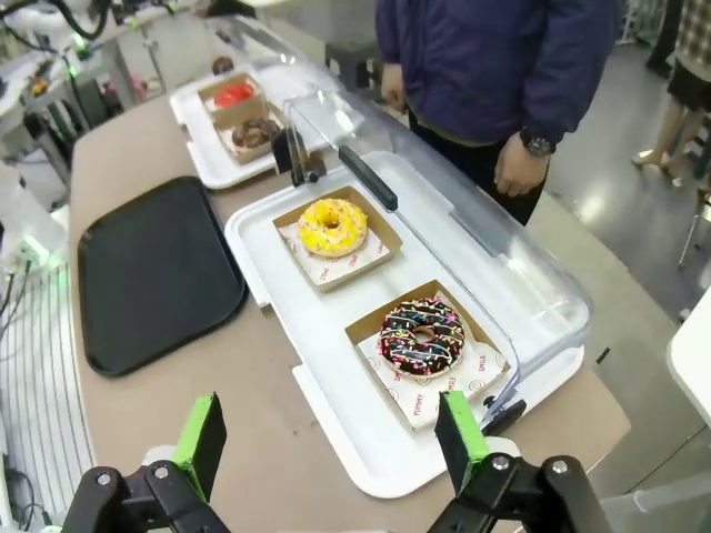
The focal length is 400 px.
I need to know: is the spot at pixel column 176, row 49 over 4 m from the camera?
no
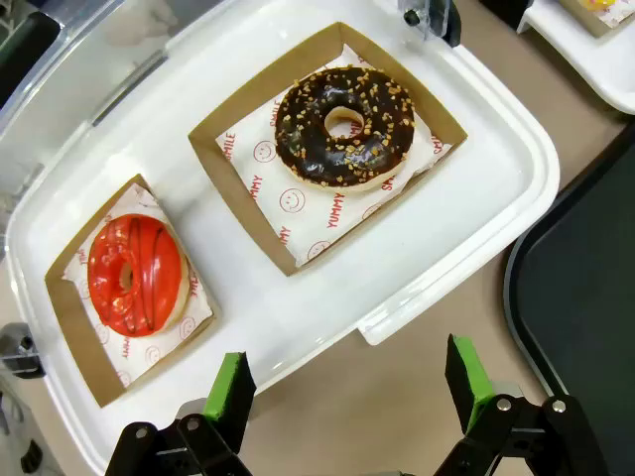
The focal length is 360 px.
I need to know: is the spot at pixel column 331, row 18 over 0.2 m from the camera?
yes
